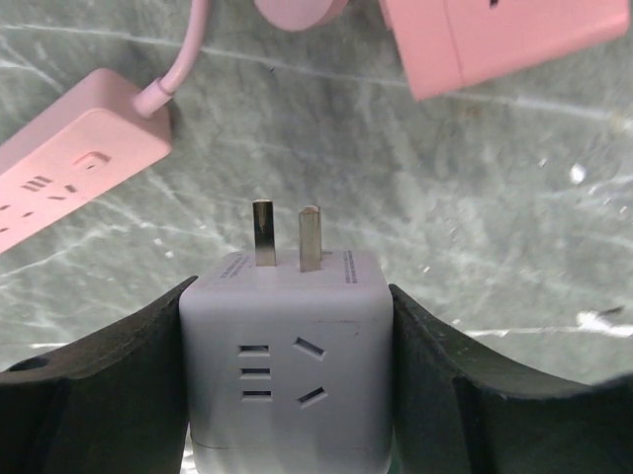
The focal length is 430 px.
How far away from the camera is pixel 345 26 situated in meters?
0.185

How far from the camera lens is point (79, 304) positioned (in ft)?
1.046

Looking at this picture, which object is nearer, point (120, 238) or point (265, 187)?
point (265, 187)

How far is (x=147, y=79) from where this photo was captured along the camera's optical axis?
22.0 centimetres

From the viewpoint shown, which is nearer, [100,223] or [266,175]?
[266,175]

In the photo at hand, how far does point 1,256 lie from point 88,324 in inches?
3.23

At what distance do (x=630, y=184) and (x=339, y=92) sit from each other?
0.133 m

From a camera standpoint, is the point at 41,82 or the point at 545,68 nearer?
the point at 545,68

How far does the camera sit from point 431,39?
0.414 feet

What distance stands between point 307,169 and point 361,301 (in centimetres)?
12.6

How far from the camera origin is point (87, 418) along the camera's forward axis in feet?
0.227

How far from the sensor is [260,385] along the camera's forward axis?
10.9 cm

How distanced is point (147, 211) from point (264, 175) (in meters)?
0.084

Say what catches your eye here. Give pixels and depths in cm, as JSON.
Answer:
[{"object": "long pink power strip", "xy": [34, 193], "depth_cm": 22.9}, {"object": "pale grey cube-shaped plug adapter", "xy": [288, 379], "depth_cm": 10.8}]

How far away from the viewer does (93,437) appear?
7.1cm

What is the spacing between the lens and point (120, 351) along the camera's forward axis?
85 mm

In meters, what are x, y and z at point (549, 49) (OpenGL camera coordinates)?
(0.065, 0.052, -0.119)

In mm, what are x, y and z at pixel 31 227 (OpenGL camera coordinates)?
(-178, 6, -262)
